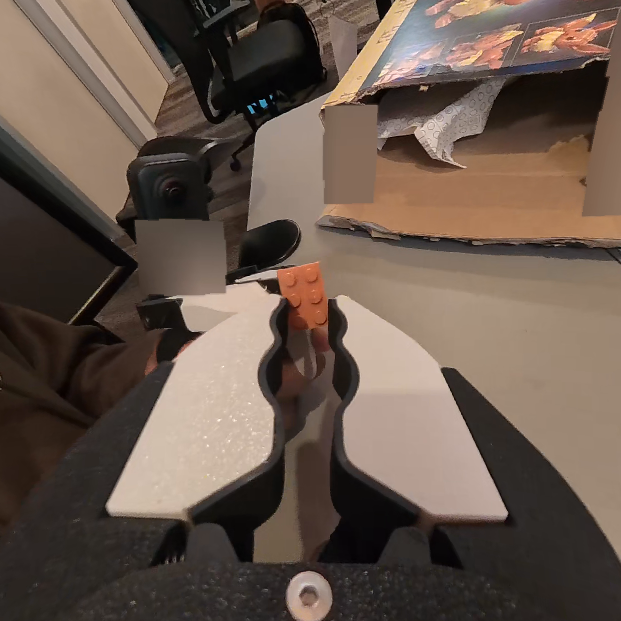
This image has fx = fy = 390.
(1) How far away does the surface at (x=190, y=194) sit from the point where this was shot? In centimeters, please.
Solution: 25.7 centimetres
(2) At what distance from the camera does the surface at (x=536, y=154) appear? In centimeters, please.
Solution: 32.7 centimetres
(3) Less than 6 centimetres from the camera: is that where the surface at (x=275, y=326) is? True or false?
Solution: false
(4) For the surface at (x=111, y=251) and the surface at (x=343, y=457), how much farther from the camera is the first? In centimeters, please.
Solution: 55.2 centimetres
(5) How far away does the surface at (x=121, y=126) sit from the point where this was shot? In centimeters, please.
Solution: 287.9 centimetres
(6) Give the depth of the surface at (x=549, y=533) relative to the camera. In centimeters, please.
Solution: 6.1 centimetres
(7) how far apart the surface at (x=549, y=533) and the surface at (x=121, y=126)
In centimeters, please.
Solution: 343.9 centimetres
